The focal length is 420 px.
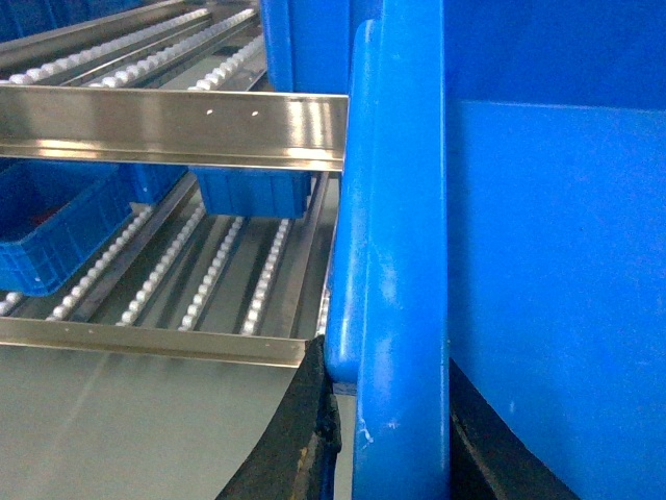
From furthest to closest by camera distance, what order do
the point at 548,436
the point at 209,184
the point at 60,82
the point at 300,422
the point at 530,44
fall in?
the point at 209,184
the point at 60,82
the point at 530,44
the point at 548,436
the point at 300,422

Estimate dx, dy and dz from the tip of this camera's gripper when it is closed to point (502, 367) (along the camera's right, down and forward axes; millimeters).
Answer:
(76, 35, 123)

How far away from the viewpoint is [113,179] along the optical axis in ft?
3.894

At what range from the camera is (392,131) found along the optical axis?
0.088 m

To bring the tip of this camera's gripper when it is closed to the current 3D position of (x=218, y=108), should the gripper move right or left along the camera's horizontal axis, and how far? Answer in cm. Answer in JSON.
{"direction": "left", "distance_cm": 17.3}

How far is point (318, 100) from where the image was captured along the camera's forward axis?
511 mm

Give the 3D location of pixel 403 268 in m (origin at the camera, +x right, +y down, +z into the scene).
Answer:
(0.011, 0.002, 0.076)

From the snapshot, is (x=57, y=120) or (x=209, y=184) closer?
(x=57, y=120)

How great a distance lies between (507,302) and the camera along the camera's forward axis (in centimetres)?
23.5

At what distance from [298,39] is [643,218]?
1.299 ft

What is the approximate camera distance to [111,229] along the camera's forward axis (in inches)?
46.87

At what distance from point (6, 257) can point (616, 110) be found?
1.160m

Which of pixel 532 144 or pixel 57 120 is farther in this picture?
pixel 57 120

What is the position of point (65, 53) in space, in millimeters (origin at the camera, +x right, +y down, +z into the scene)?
(-545, -404, 820)

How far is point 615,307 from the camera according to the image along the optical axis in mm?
235

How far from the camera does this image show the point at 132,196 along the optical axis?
130.2 centimetres

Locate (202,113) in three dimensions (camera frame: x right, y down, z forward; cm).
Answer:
(-18.8, -19.7, 56.1)

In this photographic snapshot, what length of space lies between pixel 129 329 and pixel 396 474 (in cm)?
102.6

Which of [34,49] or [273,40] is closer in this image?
[273,40]

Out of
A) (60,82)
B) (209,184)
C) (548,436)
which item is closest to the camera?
(548,436)

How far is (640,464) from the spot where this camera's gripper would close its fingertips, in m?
0.171

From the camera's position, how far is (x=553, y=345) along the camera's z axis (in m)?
0.227

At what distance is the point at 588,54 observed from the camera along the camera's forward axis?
10.22 inches

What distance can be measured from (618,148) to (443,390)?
0.272 metres

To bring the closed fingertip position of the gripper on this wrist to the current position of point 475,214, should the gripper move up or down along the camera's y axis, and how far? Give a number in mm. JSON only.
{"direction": "up", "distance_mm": 50}
